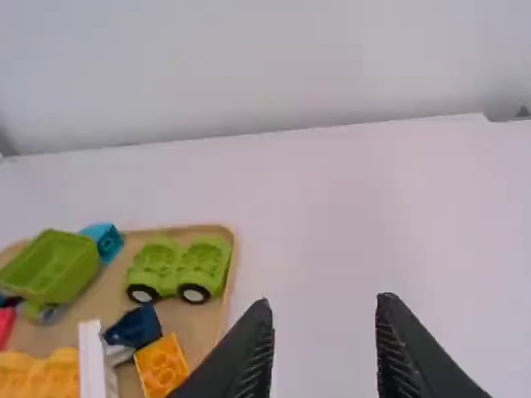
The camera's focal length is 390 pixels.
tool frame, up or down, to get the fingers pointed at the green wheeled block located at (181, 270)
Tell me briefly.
The gripper should go down.

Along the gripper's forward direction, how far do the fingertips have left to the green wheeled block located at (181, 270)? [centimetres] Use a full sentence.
Ignoring sideways offset, the green wheeled block located at (181, 270) is ahead of the fingertips along the approach axis by 21.1 centimetres.

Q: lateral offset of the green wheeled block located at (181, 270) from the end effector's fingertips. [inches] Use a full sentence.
Taken left-right from the claw, the green wheeled block located at (181, 270) is located 5.2 inches left.

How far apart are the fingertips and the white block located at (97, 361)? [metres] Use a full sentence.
The white block located at (97, 361) is located 0.260 metres from the end effector's fingertips.

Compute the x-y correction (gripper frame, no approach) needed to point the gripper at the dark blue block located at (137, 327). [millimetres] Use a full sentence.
It's 147 millimetres left and 168 millimetres down in the gripper's frame.

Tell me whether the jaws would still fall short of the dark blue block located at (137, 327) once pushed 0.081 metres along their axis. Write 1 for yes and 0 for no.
1

